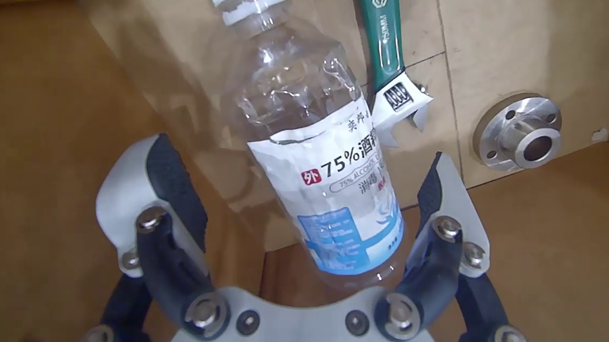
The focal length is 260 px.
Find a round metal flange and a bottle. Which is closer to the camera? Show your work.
Round metal flange: at (519, 134), depth ≈ 15.2 cm
Bottle: at (292, 97), depth ≈ 9.8 cm
Compare the depths: 9.8 < 15.2
Answer: bottle
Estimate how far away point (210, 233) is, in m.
0.165
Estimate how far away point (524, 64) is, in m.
0.149
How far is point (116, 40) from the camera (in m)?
0.140
